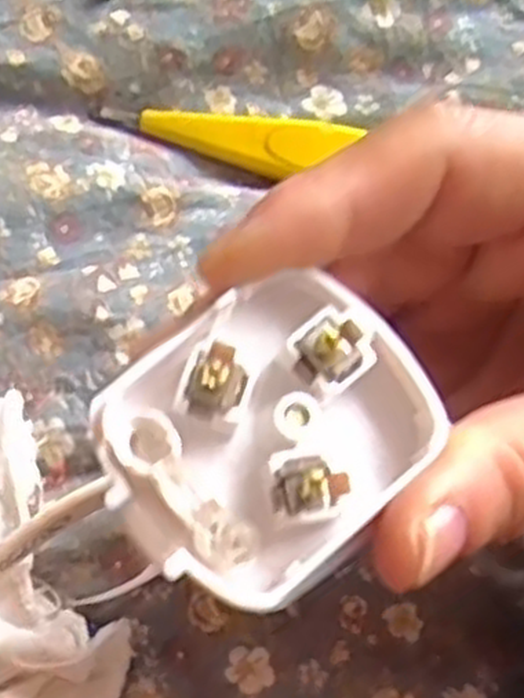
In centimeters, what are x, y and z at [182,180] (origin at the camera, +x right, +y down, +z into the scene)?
(-2.3, -4.9, 28.0)

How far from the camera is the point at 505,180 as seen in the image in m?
0.161

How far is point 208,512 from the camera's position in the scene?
0.462ft

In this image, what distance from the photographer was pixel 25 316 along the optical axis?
0.836 feet

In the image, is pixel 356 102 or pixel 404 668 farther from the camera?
pixel 356 102

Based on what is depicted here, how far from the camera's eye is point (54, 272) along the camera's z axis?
263 millimetres

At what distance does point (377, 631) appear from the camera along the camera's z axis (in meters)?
0.226

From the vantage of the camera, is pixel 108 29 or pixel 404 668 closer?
pixel 404 668

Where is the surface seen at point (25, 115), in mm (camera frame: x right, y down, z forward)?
(-70, -69, 286)

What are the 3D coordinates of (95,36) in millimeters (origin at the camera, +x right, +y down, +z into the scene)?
(-49, -92, 288)

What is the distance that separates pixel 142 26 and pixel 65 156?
4.7 centimetres

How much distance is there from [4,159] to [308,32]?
3.88 inches

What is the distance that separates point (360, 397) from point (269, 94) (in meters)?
0.165

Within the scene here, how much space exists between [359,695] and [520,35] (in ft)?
0.668

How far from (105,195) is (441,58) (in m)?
0.111

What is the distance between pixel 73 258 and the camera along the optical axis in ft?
0.875

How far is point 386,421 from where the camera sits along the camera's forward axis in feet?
0.511

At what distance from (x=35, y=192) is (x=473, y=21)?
0.469 ft

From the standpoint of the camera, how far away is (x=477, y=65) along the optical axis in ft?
0.965

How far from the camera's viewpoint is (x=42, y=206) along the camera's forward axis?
0.270m
